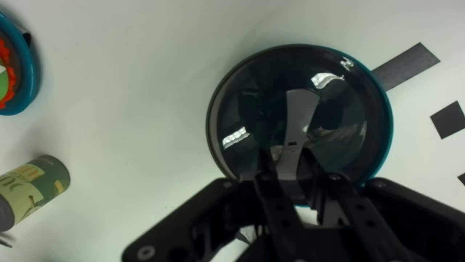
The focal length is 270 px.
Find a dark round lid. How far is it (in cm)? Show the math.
Pixel: (338, 119)
Endpoints: (208, 109), (391, 115)
Size in pixels = √((391 - 208)² + (115 - 109)²) = 183 px
True size ≈ 12.1 cm
Distance = focal length × true size / size in pixels = 270 × 12.1 / 183 = 17.9 cm
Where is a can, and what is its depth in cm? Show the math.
Pixel: (33, 184)
Endpoints: (13, 169), (39, 208)
Size in pixels = √((39 - 13)² + (208 - 169)²) = 47 px
True size ≈ 4.1 cm
Distance = focal length × true size / size in pixels = 270 × 4.1 / 47 = 23.6 cm
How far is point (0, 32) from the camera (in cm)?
21.8
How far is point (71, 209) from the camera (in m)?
0.287
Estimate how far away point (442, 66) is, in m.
0.171
